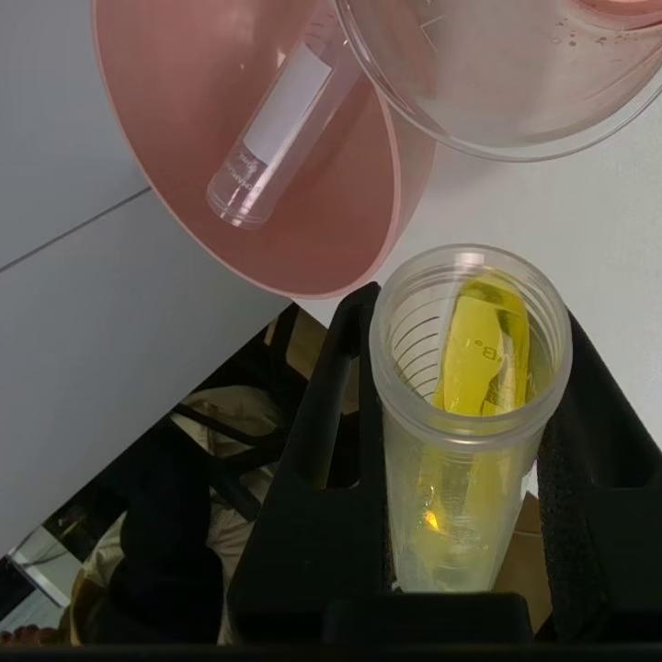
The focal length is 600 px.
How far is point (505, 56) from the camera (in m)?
0.23
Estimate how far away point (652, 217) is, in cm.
23.7
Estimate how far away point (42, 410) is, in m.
0.49
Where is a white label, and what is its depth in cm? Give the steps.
Location: (277, 129)
Endpoints: (257, 157), (315, 56)
Span in the image = √((315 - 257)² + (157 - 56)²) = 116 px
Actual span ≈ 4.8 cm
Distance = focal length × actual span / span in the image = 600 × 4.8 / 116 = 24.8 cm
